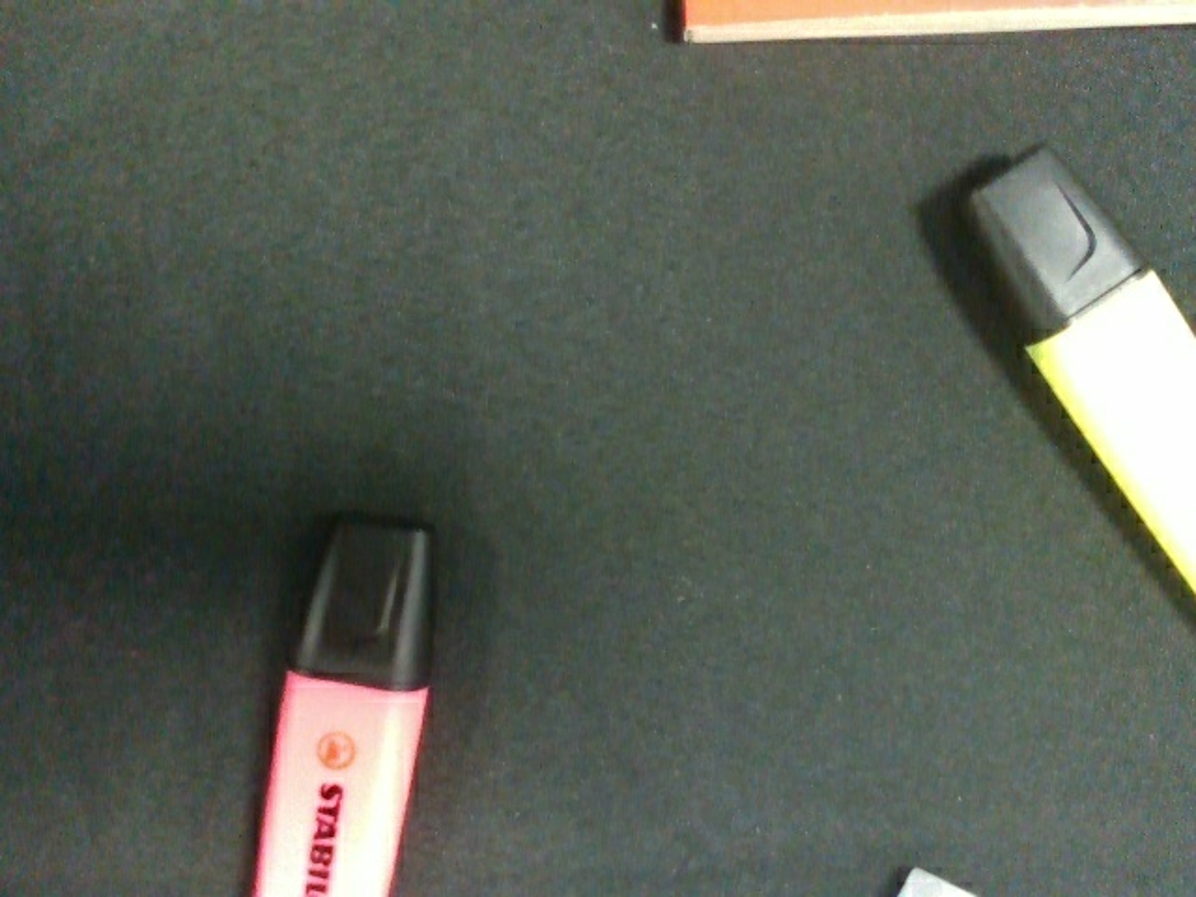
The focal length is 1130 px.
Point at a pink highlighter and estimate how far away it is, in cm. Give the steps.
Position in the image: (357, 748)
Edge pixels: (279, 702), (422, 727)
Size in the image = √((422 − 279)² + (727 − 702)²) = 145 px
Actual size ≈ 2.7 cm
Distance = focal length × actual size / size in the image = 1130 × 2.7 / 145 = 21.0 cm
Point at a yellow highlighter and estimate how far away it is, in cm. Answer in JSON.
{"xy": [1103, 357], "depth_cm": 21.4}
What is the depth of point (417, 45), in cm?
22.8
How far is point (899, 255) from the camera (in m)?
0.227
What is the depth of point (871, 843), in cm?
22.8
